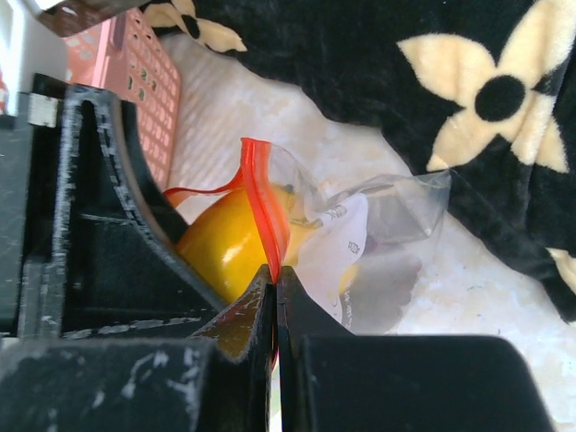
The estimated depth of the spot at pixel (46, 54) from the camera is 124 mm.
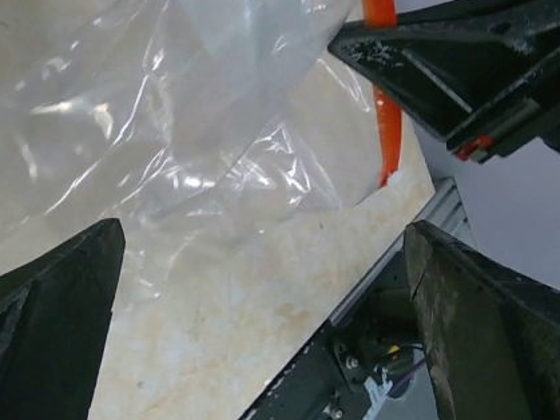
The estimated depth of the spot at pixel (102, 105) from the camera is 386 mm.
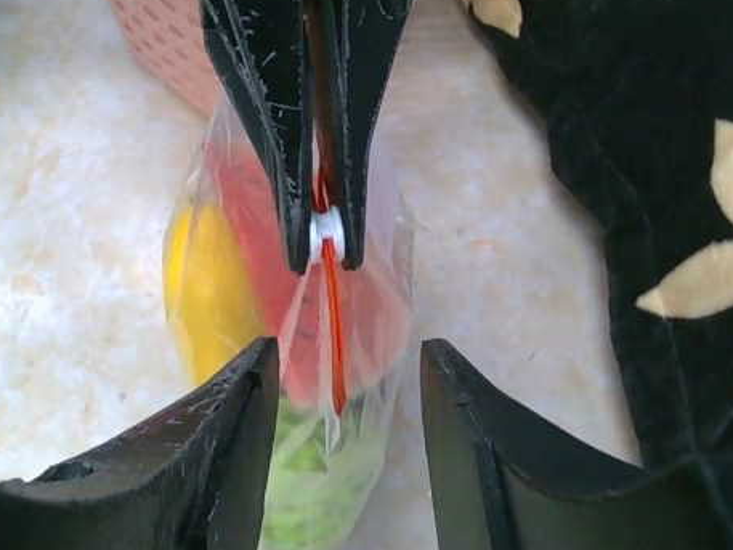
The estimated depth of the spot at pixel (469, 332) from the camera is 443 mm.
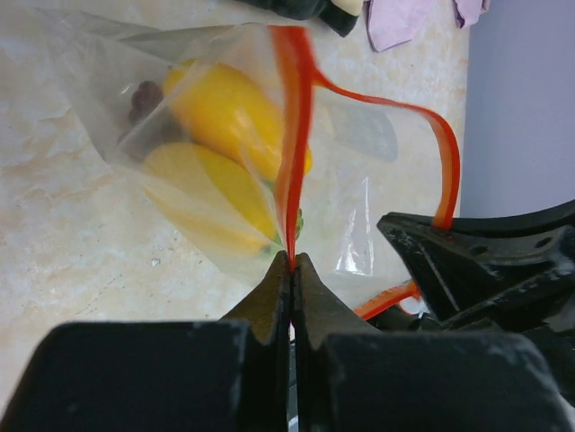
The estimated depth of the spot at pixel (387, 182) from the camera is 542 mm.
